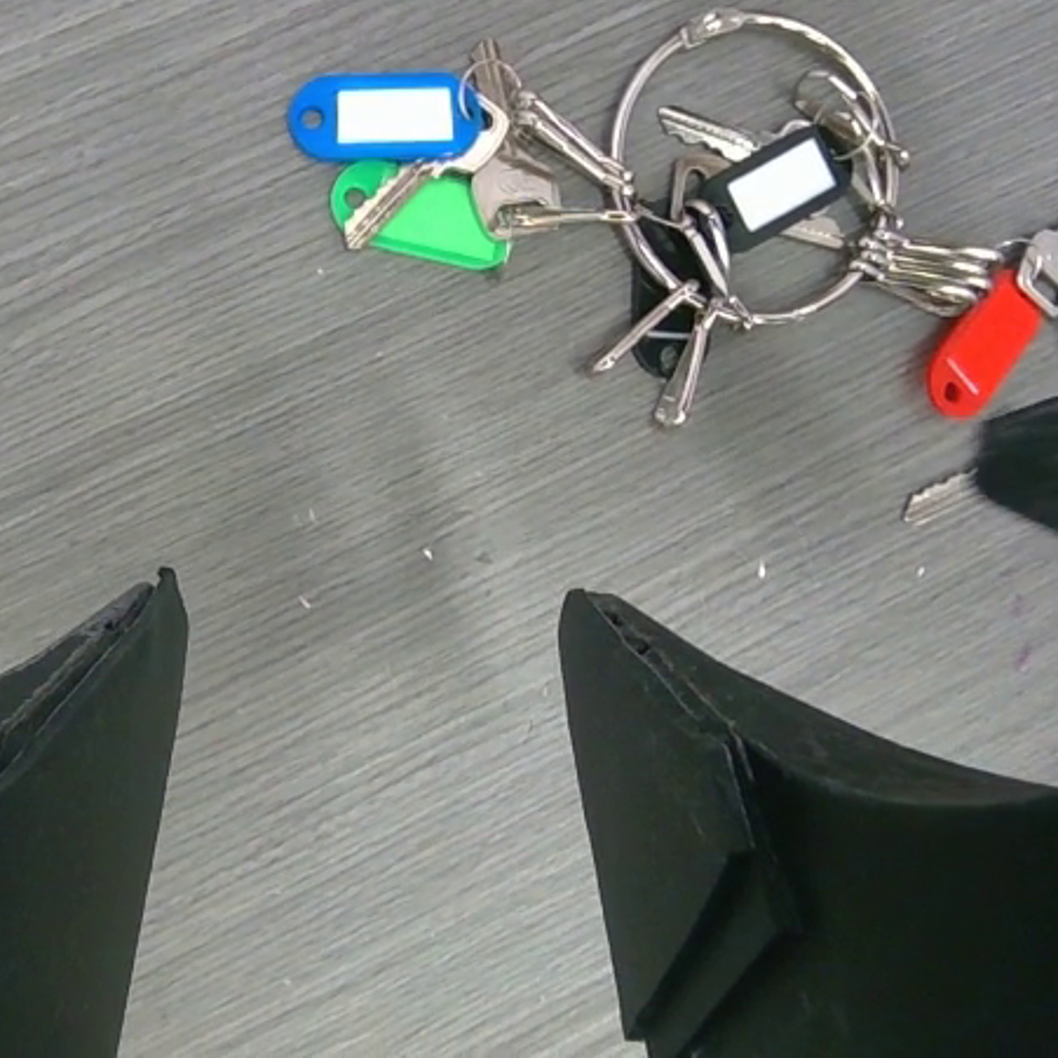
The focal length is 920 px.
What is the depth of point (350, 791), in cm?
24.4
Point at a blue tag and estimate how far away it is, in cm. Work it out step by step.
Position in the image: (399, 118)
Edge pixels: (289, 117), (482, 117)
Span in the image = 482 - 289 = 193 px
Physical span ≈ 4.8 cm
Depth = focal length * physical span / span in the image = 920 * 4.8 / 193 = 22.9 cm
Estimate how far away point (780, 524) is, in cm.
25.6
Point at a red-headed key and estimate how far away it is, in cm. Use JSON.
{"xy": [988, 341], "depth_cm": 25.6}
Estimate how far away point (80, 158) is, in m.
0.23
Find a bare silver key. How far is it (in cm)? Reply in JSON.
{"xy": [951, 493], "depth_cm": 26.1}
